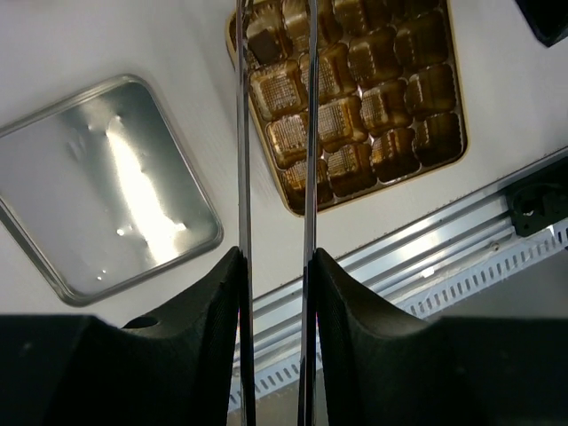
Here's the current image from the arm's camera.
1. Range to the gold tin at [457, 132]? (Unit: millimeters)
I'd say 320 mm.
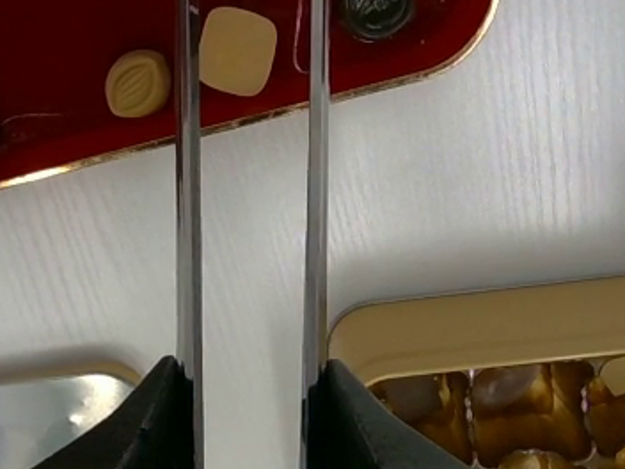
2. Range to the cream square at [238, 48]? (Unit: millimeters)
I'd say 239 mm.
